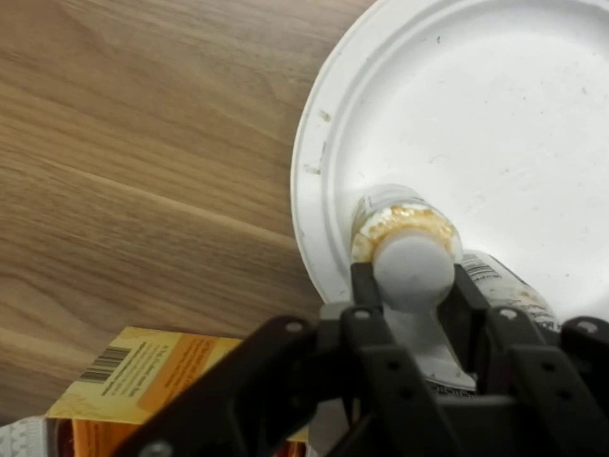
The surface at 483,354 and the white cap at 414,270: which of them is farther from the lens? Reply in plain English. Depth comparison of the surface at 483,354 and the white cap at 414,270: the farther is the white cap at 414,270.
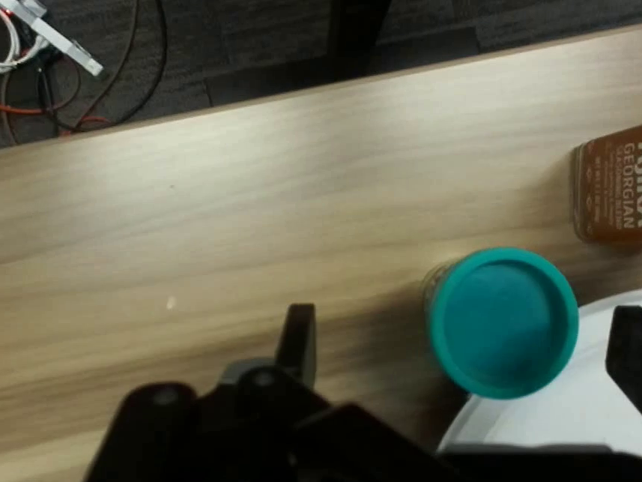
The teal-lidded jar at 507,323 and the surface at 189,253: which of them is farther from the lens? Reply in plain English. Depth comparison of the teal-lidded jar at 507,323 and the surface at 189,253: the farther is the surface at 189,253.
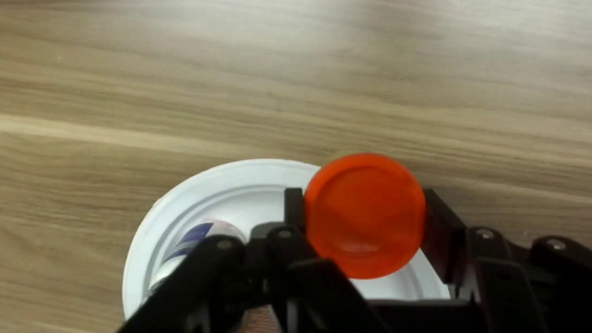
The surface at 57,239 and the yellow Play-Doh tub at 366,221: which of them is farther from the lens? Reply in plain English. Depth comparison of the surface at 57,239 and the yellow Play-Doh tub at 366,221: the farther is the surface at 57,239.
